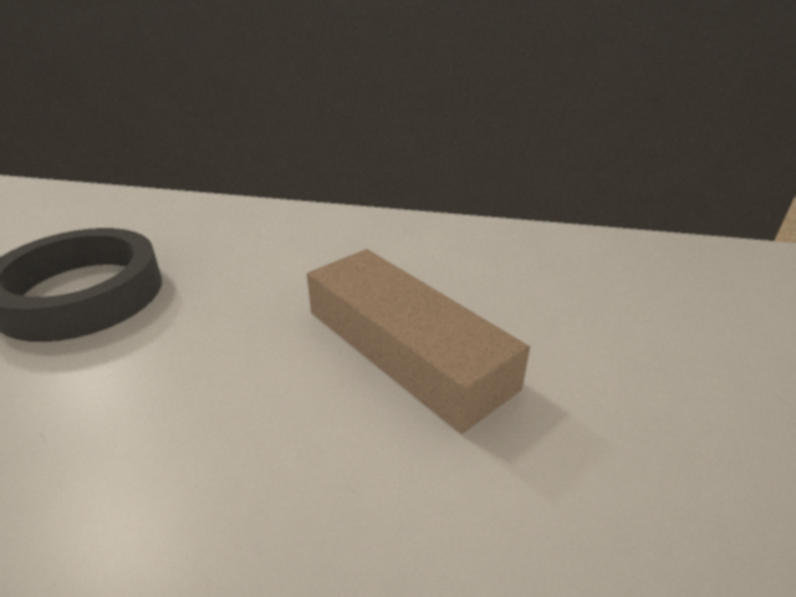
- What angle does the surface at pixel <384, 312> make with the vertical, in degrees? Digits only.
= 90
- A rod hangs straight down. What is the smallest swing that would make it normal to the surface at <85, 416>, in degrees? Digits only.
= 0
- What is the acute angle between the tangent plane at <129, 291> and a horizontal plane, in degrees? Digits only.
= 90
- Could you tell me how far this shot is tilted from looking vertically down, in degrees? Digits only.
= 55
